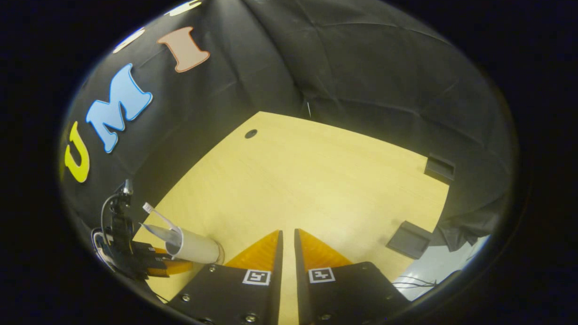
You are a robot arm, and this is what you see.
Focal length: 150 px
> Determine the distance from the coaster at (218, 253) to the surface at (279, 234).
24.7 cm.
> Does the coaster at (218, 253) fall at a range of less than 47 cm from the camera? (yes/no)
Yes.
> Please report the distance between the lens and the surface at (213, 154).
56.4 cm.
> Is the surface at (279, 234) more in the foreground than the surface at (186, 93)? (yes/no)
Yes.
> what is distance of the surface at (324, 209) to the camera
27.4 cm.
